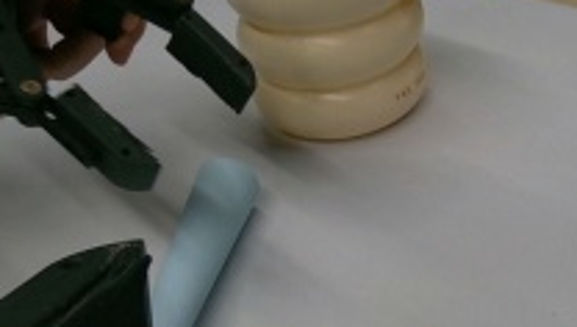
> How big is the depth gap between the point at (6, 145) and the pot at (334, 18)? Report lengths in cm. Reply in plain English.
The gap is 12.5 centimetres.
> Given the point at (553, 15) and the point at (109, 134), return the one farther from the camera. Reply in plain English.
The point at (553, 15) sits farther back.
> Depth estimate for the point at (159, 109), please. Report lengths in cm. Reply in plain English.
About 41.3 centimetres from the camera.
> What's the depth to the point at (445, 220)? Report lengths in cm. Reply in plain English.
The camera is 27.0 centimetres from the point at (445, 220).
